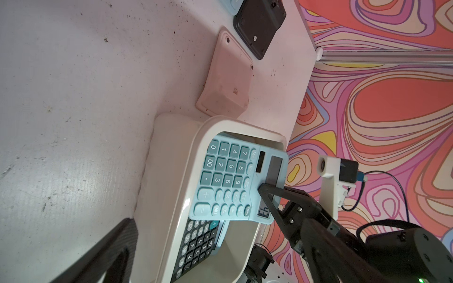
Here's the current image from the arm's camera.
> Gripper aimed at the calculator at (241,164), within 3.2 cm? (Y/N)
N
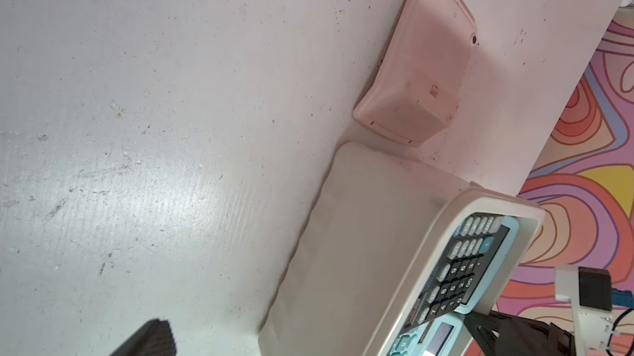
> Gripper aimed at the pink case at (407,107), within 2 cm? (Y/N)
N
